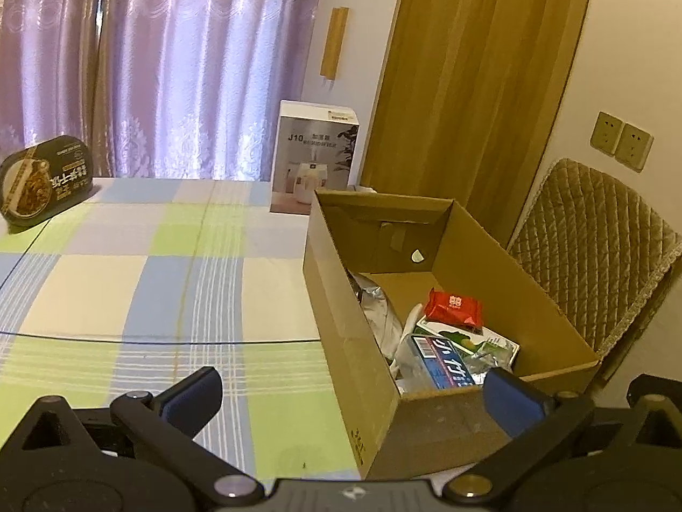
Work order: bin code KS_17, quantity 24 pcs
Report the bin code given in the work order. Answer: KS_17
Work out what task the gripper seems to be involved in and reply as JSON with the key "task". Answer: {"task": "picking items out of or placing them into an open box"}
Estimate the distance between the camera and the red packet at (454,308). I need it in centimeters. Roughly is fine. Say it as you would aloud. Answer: forty-four centimetres
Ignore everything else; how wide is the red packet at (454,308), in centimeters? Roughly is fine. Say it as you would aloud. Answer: four centimetres
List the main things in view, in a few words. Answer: cardboard box, packets, checked cloth, cartons, curtains, chair, wall sockets, gripper
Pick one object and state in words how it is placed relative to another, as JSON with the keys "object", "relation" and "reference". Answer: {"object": "red packet", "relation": "in", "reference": "cardboard box"}
